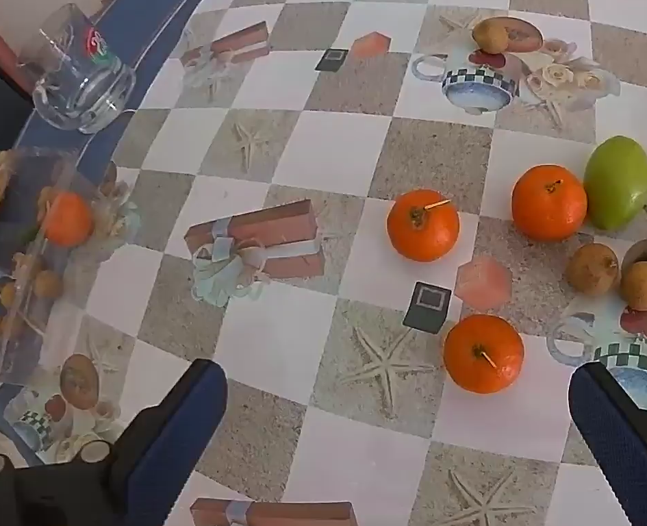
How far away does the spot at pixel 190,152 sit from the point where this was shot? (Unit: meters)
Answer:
0.307m
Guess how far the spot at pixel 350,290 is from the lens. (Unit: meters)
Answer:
0.228m
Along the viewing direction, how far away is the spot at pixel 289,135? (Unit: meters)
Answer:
0.281m
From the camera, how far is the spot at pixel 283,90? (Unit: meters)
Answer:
0.299m
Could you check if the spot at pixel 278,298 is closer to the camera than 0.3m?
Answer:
yep
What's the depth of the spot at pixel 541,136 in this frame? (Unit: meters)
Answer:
0.222m
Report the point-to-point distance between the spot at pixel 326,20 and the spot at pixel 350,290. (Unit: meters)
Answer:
0.234m
